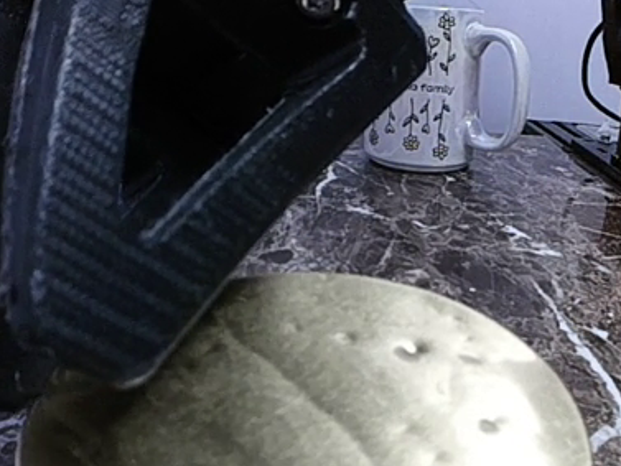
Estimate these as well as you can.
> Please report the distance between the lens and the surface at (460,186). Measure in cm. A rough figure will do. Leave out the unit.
38
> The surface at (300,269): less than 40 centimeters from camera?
Yes.
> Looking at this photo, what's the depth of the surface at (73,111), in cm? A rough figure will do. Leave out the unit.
5
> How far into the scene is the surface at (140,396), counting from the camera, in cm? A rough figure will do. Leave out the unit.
8
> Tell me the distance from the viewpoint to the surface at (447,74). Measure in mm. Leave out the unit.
371
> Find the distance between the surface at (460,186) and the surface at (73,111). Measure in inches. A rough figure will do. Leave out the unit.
14
